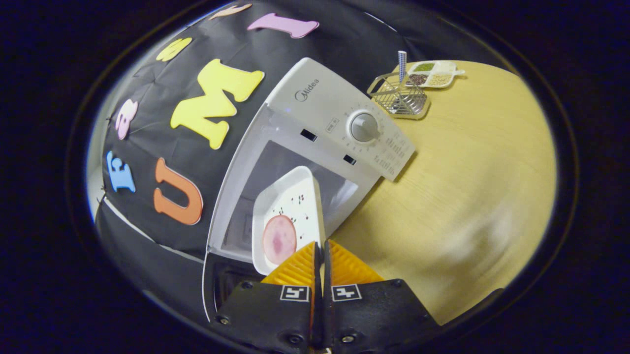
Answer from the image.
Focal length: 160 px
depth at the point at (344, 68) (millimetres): 490
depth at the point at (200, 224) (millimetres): 655
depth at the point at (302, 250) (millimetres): 121
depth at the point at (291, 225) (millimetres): 202
